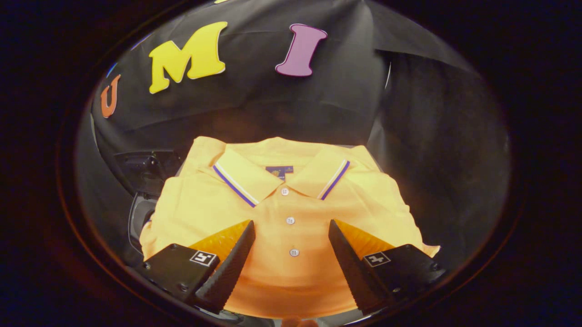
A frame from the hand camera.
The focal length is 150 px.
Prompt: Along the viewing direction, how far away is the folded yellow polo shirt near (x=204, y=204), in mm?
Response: 135 mm

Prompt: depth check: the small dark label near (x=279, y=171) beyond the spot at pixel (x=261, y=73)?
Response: No

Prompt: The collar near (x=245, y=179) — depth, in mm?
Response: 165 mm

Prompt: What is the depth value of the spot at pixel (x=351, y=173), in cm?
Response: 18.2 cm

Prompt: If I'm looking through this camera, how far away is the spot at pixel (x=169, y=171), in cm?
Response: 26.7 cm

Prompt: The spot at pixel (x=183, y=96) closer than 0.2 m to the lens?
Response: No

